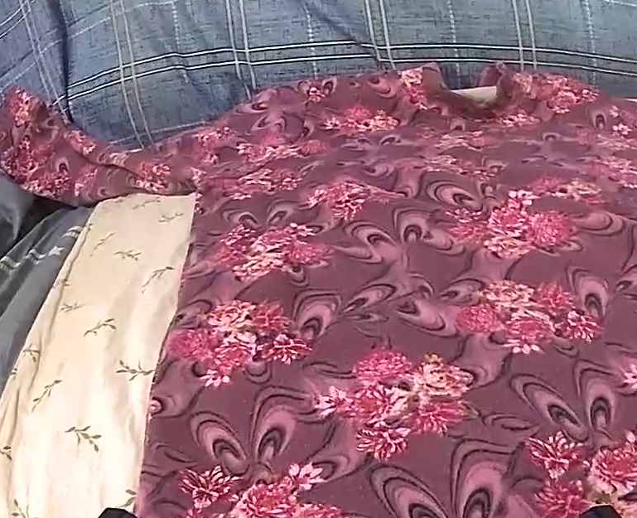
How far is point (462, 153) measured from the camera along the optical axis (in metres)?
0.367

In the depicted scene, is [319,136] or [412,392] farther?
[319,136]

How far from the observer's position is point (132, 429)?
0.231 metres

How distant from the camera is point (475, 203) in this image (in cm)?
31.2

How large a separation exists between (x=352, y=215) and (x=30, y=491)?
0.809 feet

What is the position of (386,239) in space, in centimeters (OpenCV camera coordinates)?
(3.9, -1.2, 29.6)

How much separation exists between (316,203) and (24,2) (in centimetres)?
49.2

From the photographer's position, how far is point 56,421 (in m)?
0.249

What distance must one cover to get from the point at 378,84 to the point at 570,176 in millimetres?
227

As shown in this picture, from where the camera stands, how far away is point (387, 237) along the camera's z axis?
29.6 centimetres

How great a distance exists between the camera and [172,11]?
0.503 meters

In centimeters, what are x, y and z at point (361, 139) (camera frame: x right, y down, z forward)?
(3.5, -10.4, 43.7)

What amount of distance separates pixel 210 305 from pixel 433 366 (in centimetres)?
12.4

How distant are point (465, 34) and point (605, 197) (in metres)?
0.273

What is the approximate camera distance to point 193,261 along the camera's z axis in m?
0.317

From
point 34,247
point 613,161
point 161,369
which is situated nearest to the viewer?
point 161,369

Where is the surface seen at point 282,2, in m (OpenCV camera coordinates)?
(-0.043, -0.275, 0.495)

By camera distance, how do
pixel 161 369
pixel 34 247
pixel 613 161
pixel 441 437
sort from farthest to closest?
pixel 34 247 → pixel 613 161 → pixel 161 369 → pixel 441 437

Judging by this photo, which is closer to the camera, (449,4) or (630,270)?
(630,270)

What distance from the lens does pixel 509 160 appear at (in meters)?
0.352

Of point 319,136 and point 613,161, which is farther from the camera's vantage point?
point 319,136

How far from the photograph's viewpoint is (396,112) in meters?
0.478

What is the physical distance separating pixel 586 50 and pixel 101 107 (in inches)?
20.85
